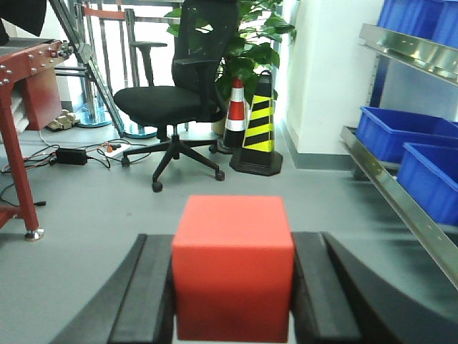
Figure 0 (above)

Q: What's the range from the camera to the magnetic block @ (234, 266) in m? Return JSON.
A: {"estimate_m": 0.09}
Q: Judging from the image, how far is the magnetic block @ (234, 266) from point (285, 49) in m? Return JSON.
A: {"estimate_m": 2.79}
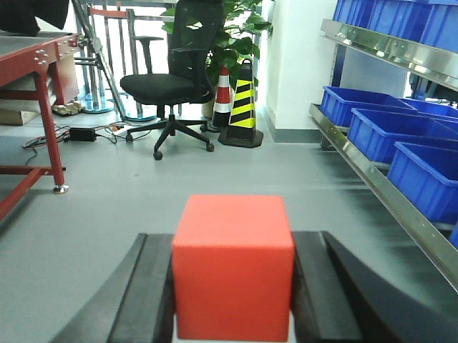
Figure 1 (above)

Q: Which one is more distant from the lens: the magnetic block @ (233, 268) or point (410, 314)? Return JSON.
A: {"estimate": "magnetic block @ (233, 268)"}
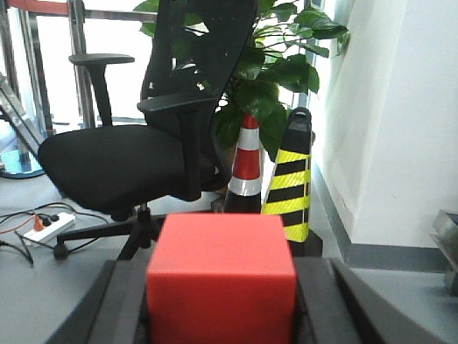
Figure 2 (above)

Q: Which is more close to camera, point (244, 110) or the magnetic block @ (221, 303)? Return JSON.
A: {"estimate": "magnetic block @ (221, 303)"}
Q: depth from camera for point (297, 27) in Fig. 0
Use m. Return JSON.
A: {"estimate_m": 2.35}
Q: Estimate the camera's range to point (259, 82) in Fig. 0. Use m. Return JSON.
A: {"estimate_m": 2.04}
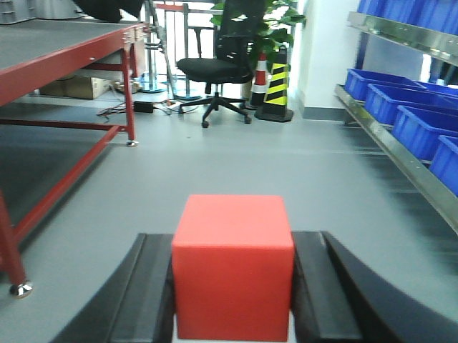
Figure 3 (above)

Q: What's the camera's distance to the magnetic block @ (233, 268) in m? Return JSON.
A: {"estimate_m": 0.09}
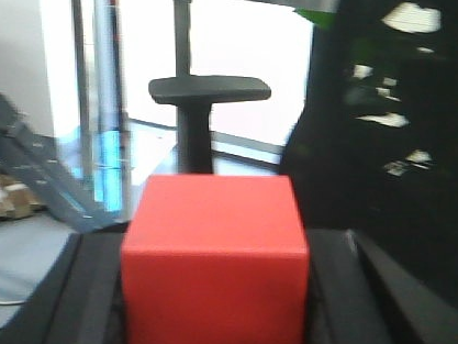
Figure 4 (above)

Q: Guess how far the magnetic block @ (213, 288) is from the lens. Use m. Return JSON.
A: {"estimate_m": 0.09}
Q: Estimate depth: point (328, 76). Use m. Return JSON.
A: {"estimate_m": 0.91}
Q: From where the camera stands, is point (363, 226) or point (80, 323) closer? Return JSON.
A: {"estimate": "point (80, 323)"}
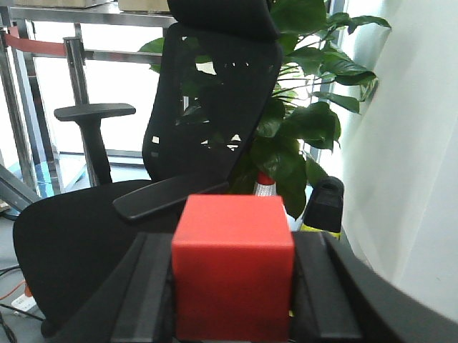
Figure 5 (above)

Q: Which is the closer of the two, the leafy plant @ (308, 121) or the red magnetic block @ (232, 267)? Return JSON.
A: {"estimate": "red magnetic block"}
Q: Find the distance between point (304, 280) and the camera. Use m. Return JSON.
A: {"estimate_m": 0.08}
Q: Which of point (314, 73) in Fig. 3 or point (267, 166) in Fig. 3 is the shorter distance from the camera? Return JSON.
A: {"estimate": "point (267, 166) in Fig. 3"}
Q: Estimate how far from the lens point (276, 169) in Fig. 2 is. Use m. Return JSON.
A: {"estimate_m": 1.49}
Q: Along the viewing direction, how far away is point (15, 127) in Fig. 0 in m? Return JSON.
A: {"estimate_m": 1.40}
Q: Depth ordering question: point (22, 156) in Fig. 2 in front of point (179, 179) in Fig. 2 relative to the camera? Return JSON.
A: {"estimate": false}
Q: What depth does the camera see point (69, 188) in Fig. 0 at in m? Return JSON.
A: {"estimate_m": 1.96}
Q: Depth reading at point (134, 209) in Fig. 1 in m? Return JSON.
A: {"estimate_m": 1.83}
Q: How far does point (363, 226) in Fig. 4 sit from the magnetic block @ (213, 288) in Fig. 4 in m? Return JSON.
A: {"estimate_m": 0.86}
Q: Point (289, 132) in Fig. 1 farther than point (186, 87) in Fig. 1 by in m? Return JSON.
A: {"estimate_m": 0.36}
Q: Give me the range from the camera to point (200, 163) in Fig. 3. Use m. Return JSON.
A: {"estimate_m": 2.32}
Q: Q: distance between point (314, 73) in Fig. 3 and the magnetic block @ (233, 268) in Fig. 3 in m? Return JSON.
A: {"estimate_m": 3.06}
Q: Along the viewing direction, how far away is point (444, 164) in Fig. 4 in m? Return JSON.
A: {"estimate_m": 0.81}
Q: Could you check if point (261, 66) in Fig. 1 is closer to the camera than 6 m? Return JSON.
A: {"estimate": true}
